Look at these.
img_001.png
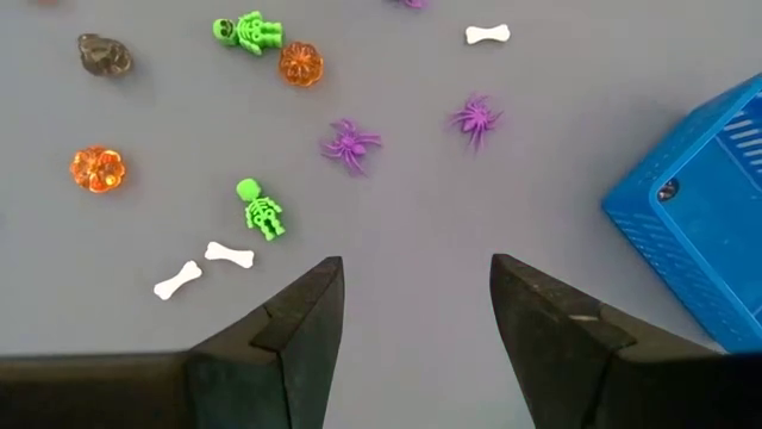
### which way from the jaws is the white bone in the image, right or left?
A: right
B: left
B

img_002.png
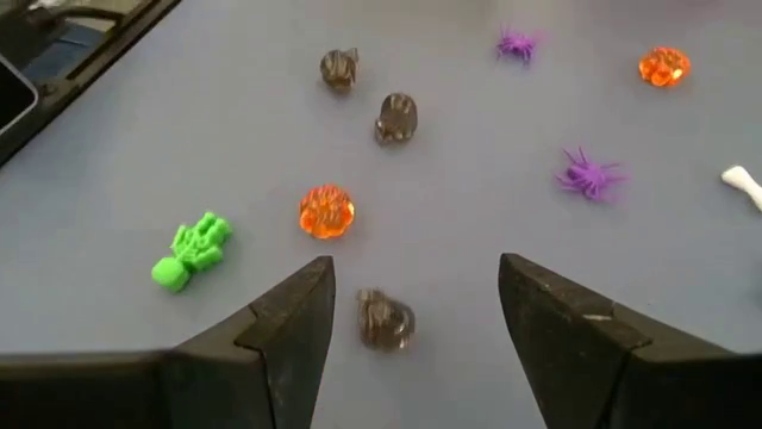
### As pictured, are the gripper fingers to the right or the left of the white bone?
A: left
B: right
A

